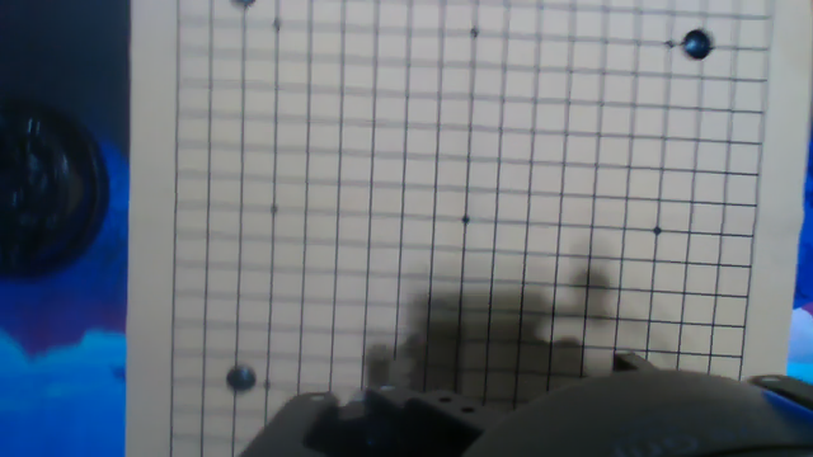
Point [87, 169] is 1.8 cm above the table.
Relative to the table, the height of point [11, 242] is 4.4 cm.
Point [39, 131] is 4.5 cm above the table.
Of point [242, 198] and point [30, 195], point [242, 198] is lower.
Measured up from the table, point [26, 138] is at 4.3 cm.
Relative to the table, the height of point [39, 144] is 4.4 cm.
